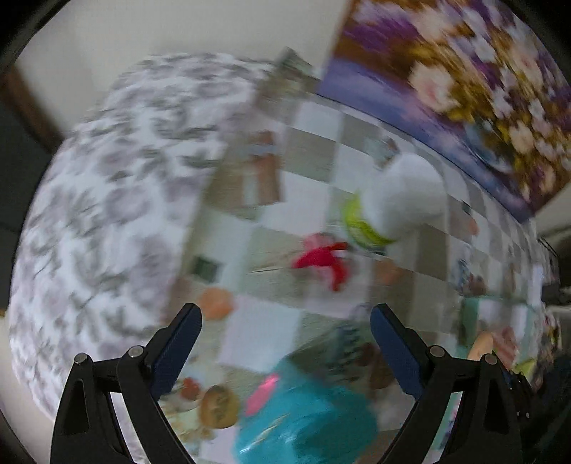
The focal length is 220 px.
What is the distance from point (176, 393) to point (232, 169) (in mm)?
228

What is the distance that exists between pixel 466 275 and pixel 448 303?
0.198 ft

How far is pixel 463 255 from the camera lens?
0.241 metres

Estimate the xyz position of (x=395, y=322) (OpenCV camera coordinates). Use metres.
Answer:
(0.052, 0.037, 0.089)

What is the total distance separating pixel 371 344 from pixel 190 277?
0.618 ft

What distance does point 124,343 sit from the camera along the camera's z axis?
0.159 meters

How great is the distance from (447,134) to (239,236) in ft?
1.155

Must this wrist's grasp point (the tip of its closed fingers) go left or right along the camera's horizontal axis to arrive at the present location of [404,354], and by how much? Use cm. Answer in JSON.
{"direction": "right", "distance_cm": 5.0}

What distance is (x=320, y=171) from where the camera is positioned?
0.765ft

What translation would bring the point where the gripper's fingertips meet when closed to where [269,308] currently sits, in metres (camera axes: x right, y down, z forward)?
(-0.013, 0.023, 0.061)

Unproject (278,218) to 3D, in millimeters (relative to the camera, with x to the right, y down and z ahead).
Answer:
(-6, -26, 213)

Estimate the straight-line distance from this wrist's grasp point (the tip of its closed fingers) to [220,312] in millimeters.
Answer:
81

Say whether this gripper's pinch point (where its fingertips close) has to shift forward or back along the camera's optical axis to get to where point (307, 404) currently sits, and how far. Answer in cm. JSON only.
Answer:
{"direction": "back", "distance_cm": 3.3}

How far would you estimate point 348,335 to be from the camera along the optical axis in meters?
0.196

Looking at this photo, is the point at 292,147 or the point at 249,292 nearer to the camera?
the point at 249,292

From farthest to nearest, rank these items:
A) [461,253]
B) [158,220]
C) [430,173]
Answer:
[461,253] > [158,220] > [430,173]

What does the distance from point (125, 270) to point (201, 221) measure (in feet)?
0.324

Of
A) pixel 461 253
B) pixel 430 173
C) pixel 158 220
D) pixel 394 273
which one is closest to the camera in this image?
pixel 430 173

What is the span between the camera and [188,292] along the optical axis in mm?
175

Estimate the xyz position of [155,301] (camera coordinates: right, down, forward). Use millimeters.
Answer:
(-122, 53, 177)

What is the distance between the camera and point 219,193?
196 mm

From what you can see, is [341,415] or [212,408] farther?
[212,408]

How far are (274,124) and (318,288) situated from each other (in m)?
0.195

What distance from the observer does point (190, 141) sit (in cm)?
22.1

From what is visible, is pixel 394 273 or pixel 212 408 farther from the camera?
pixel 394 273

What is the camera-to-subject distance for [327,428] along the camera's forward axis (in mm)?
92

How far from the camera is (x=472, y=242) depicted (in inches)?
9.81
